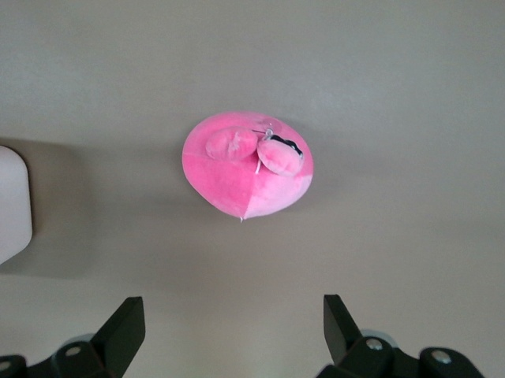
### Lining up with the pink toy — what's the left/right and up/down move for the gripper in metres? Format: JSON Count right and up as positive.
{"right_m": 0.005, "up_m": 0.068}

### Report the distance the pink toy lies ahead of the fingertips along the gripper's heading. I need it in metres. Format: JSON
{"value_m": 0.204}

